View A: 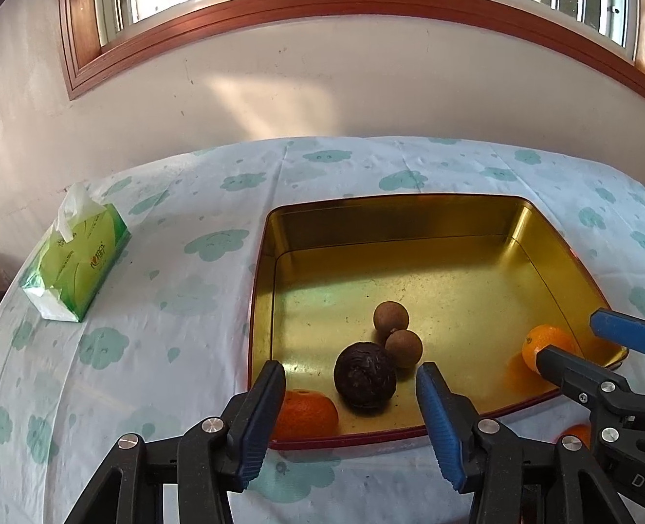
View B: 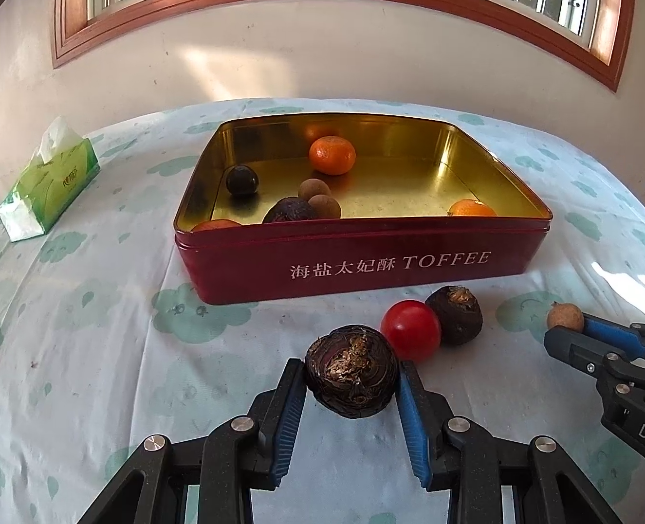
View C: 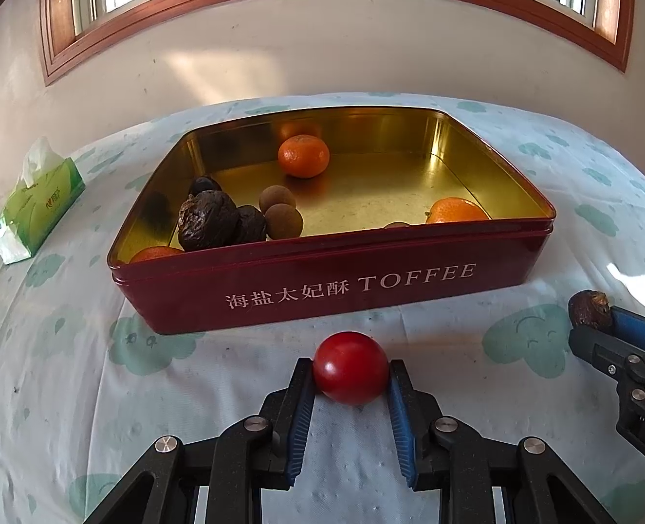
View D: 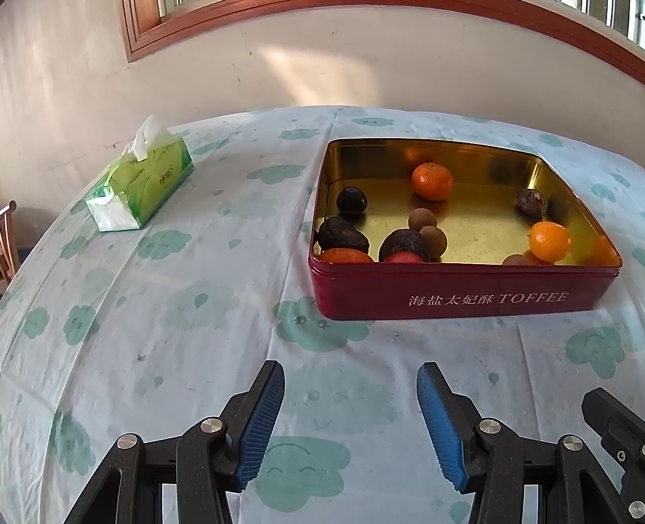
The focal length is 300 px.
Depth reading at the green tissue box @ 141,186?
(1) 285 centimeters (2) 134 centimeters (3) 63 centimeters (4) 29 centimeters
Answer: 4
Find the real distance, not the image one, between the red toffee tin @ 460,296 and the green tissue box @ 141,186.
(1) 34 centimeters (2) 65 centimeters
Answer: 1
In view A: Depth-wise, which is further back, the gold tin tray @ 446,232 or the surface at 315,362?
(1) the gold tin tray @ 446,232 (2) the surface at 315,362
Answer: 1
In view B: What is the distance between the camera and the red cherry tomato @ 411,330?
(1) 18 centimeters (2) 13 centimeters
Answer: 2
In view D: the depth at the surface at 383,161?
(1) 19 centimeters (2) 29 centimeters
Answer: 2
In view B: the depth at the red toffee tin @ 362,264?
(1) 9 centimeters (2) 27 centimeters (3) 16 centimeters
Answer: 3
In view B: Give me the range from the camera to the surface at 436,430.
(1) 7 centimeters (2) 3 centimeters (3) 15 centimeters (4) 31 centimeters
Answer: 1
